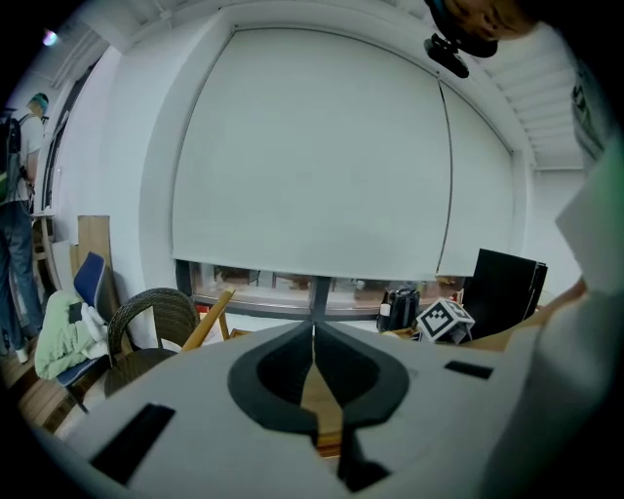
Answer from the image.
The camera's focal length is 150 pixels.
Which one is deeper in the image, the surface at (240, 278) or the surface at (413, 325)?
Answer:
the surface at (240, 278)
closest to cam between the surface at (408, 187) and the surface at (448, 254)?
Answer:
the surface at (408, 187)
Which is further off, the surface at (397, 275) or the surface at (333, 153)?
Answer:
the surface at (397, 275)
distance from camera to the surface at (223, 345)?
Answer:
6.4cm
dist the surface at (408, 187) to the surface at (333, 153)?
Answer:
48.4cm
